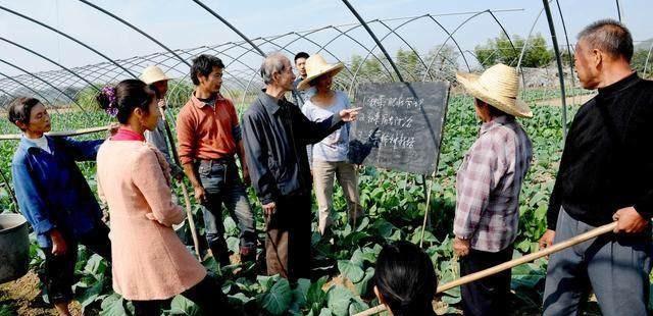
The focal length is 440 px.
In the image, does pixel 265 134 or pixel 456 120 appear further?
pixel 456 120

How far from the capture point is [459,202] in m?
2.34

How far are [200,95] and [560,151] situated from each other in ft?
24.2

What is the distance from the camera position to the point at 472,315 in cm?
249

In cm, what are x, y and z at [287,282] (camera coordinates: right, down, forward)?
(-28, 90, 318)

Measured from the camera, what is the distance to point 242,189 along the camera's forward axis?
3752mm

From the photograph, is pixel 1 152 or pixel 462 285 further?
pixel 1 152

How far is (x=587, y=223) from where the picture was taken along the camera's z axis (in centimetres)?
206

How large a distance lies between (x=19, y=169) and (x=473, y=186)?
276cm

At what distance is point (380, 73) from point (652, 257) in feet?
69.5

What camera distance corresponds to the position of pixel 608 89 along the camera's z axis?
1938mm

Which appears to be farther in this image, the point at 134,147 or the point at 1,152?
the point at 1,152

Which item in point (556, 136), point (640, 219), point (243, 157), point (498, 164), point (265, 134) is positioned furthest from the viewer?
point (556, 136)

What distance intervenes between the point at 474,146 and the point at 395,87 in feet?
5.54

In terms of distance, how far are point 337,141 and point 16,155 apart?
2.47 metres

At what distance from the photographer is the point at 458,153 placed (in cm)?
830

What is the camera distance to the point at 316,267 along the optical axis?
12.9 ft

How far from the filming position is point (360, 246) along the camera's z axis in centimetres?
428

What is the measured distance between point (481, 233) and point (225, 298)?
1545 mm

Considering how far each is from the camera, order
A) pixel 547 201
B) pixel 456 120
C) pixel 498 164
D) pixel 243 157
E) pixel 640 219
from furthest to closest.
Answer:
pixel 456 120 > pixel 547 201 > pixel 243 157 > pixel 498 164 > pixel 640 219

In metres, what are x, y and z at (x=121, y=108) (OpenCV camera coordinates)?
(-1.01, -0.25, 2.18)

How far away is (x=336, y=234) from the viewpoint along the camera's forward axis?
4.34 m

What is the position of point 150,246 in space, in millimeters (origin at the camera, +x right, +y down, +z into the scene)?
(-921, 462, 2305)
